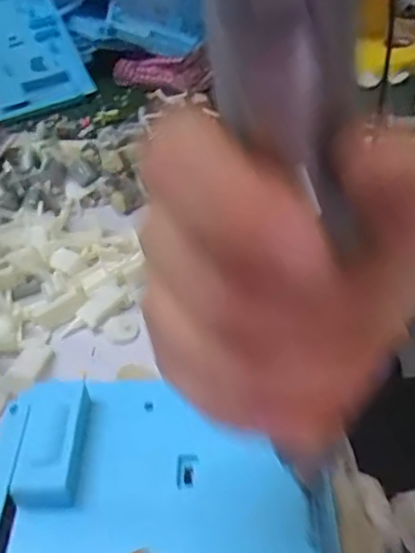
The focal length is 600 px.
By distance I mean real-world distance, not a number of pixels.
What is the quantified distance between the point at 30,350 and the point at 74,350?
0.029 m

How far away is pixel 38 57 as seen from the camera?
734mm

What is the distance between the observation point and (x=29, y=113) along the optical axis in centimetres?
70.4

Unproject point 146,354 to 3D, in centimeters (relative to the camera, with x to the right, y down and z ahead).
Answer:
(-4.3, 5.5, 41.4)

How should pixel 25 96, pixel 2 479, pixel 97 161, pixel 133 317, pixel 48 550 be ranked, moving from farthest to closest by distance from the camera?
pixel 25 96
pixel 97 161
pixel 133 317
pixel 2 479
pixel 48 550

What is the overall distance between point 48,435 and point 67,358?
14.7 cm

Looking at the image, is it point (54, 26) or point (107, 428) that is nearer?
point (107, 428)

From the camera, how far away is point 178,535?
0.244 m

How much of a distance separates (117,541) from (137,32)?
26.97 inches

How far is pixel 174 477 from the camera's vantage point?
26.7 cm

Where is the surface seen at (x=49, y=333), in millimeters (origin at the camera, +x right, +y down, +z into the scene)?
(-114, 42, 429)

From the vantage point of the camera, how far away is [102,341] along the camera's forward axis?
16.59 inches

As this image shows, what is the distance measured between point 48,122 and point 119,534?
541 millimetres

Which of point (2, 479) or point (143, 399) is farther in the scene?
point (143, 399)

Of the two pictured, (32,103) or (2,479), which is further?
(32,103)

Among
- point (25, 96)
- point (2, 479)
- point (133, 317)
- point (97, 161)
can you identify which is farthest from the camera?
point (25, 96)

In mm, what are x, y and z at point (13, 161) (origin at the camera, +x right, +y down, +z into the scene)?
(-191, -111, 607)

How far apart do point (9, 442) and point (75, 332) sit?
15.0 cm

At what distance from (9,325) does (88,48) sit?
472 millimetres

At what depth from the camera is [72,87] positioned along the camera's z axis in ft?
2.491

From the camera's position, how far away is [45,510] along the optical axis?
0.250 meters

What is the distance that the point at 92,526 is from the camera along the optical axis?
247mm

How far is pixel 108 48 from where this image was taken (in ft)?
2.552
